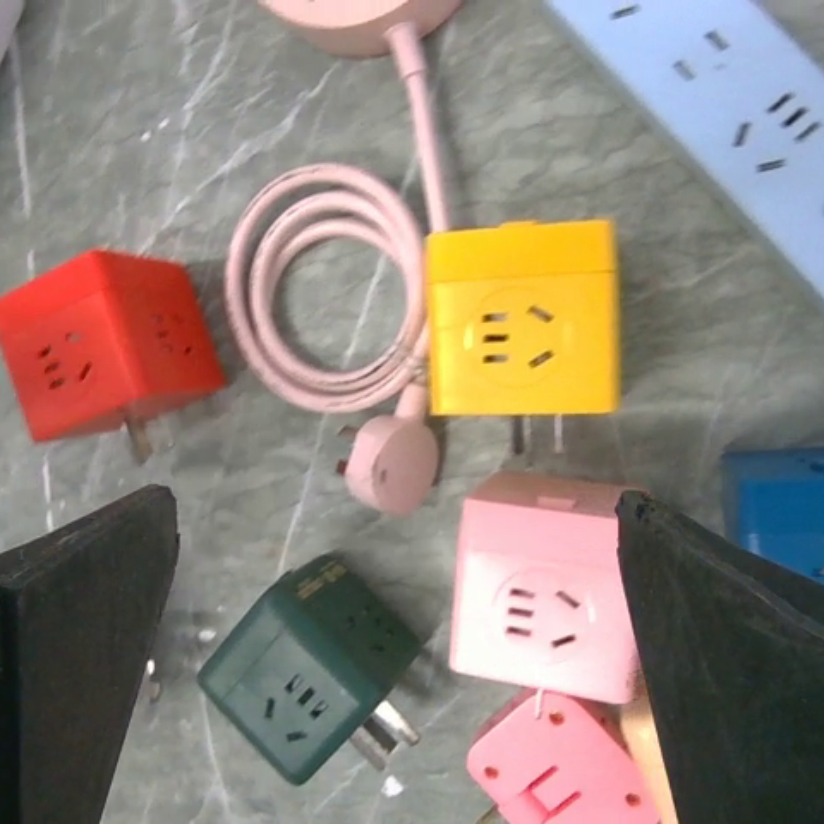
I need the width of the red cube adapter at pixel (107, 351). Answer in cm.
7.8 cm
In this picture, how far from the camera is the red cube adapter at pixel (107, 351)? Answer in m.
0.274 m
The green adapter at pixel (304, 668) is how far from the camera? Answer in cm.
26.3 cm
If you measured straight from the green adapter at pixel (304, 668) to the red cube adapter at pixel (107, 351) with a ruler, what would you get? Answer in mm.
136 mm
